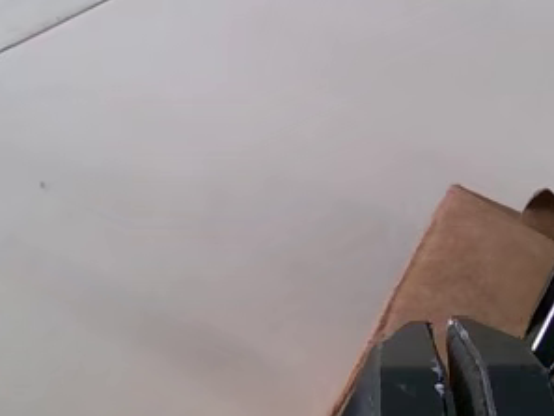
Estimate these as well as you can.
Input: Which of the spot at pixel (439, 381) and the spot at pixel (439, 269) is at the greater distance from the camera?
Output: spot at pixel (439, 269)
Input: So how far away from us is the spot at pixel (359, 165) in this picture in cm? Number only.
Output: 24.0
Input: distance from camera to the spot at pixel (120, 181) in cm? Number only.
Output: 21.6
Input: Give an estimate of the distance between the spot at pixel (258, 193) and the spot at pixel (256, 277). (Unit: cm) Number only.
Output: 3.4
